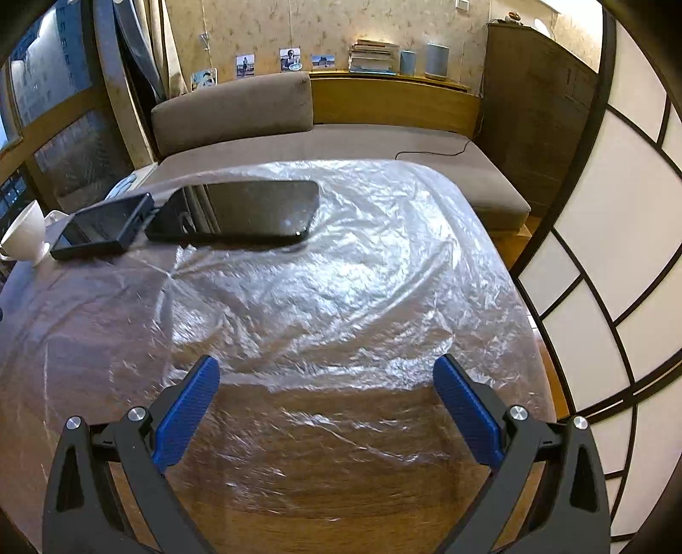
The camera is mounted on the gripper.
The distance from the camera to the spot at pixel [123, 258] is 17cm.
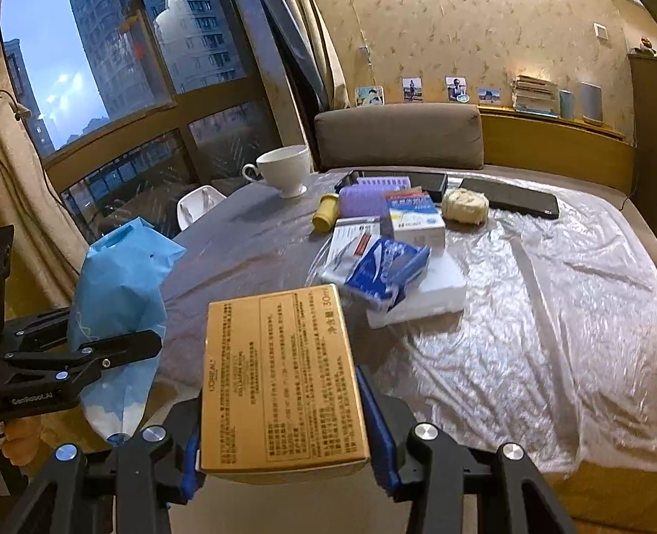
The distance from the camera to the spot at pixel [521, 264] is 25cm.
